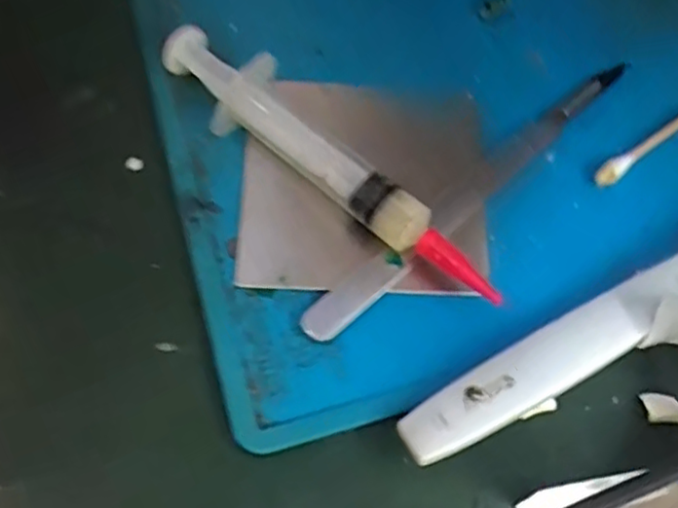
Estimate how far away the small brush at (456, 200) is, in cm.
18.5
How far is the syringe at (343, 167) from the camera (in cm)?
17.8
